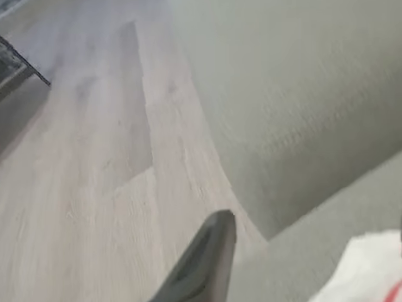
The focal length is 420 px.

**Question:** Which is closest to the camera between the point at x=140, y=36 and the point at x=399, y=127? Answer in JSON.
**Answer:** {"estimate": "point at x=399, y=127"}

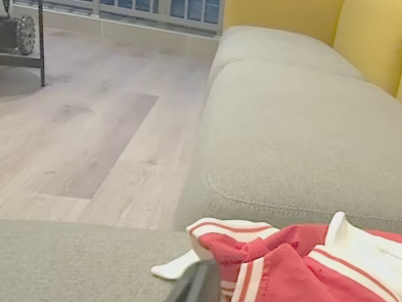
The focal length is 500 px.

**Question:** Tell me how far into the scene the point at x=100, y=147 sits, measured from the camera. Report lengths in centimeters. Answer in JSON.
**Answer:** {"estimate_cm": 163.8}

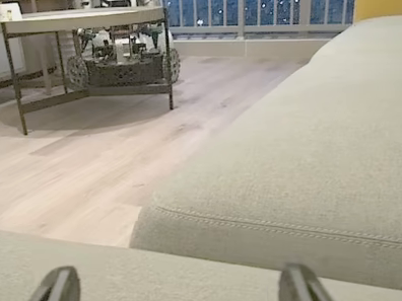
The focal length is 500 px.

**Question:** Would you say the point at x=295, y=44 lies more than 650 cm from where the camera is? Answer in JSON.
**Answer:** {"estimate": false}

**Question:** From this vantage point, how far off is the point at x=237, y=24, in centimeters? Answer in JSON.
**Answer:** {"estimate_cm": 352.0}

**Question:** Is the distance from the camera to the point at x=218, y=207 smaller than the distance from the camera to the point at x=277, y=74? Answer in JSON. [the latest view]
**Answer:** {"estimate": true}

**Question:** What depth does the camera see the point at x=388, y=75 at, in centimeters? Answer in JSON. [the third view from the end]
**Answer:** {"estimate_cm": 38.9}

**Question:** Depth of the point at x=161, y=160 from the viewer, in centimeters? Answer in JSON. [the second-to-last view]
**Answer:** {"estimate_cm": 158.7}

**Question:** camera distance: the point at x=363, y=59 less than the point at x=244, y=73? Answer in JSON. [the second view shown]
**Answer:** {"estimate": false}

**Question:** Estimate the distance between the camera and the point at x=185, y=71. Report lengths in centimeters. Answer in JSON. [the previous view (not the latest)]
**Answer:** {"estimate_cm": 279.4}

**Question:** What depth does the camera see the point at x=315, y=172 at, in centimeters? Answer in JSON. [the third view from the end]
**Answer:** {"estimate_cm": 41.3}

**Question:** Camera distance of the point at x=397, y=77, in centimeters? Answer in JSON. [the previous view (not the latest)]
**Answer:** {"estimate_cm": 151.8}

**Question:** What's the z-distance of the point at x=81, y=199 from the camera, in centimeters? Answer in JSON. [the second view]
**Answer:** {"estimate_cm": 131.3}

